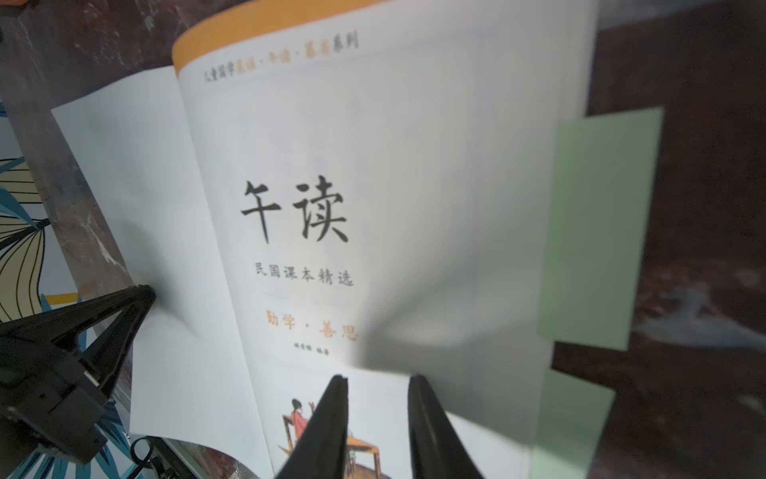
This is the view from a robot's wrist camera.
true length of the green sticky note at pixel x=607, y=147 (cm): 5.2
